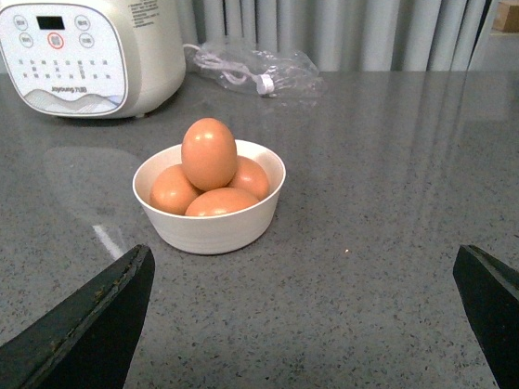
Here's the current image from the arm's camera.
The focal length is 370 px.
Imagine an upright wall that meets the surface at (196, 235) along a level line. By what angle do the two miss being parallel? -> ~15°
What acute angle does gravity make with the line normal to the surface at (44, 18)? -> ~89°
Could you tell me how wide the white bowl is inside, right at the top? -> ~10.8 centimeters
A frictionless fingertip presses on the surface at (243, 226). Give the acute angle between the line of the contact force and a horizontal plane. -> ~15°
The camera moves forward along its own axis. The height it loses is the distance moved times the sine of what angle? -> ~34°
